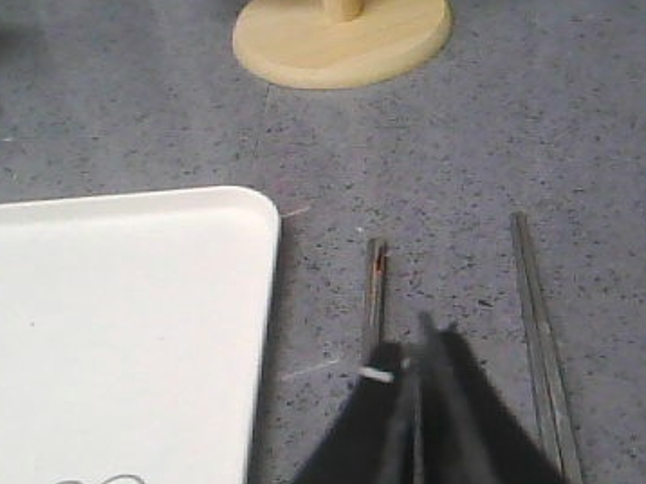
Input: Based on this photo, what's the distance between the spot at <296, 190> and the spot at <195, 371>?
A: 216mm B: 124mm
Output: B
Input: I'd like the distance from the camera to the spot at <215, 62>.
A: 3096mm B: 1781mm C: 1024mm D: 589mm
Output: D
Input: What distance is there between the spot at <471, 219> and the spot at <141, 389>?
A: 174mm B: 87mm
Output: A
